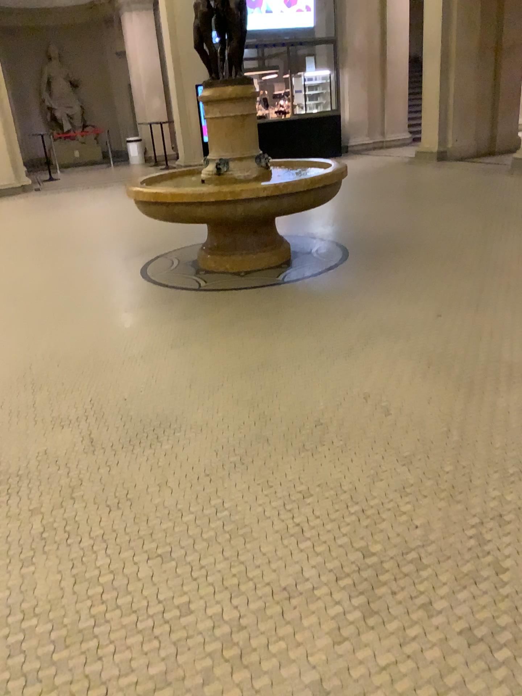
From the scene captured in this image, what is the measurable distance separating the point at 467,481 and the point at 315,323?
1767 mm

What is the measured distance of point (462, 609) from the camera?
162 centimetres

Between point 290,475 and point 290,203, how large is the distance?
2885mm

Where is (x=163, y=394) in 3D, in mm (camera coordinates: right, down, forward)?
(-504, 281, 3012)

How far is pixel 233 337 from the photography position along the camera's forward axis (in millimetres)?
3645

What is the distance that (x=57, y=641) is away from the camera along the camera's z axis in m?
1.63

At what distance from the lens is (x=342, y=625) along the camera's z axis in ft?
5.25

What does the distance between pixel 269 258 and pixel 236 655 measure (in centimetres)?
358

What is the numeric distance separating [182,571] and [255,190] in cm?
330

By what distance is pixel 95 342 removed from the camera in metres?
3.77

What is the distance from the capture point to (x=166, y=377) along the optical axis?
319 centimetres

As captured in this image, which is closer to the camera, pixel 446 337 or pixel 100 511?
pixel 100 511

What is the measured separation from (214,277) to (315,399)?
2052mm

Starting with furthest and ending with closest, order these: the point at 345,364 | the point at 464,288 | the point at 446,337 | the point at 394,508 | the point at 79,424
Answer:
the point at 464,288 → the point at 446,337 → the point at 345,364 → the point at 79,424 → the point at 394,508

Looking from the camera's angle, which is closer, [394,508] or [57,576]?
[57,576]

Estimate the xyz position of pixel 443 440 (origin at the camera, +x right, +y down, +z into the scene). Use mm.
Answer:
(761, 415, 2400)

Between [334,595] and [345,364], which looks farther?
[345,364]

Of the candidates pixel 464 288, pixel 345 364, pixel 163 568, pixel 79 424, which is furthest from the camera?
pixel 464 288

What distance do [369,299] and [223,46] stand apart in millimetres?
2509

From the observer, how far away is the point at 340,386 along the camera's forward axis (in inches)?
115

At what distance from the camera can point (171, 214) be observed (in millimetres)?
4523

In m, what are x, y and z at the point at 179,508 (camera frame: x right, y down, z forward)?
(-0.30, 0.62, 2.14)

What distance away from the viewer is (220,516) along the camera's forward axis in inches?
81.6
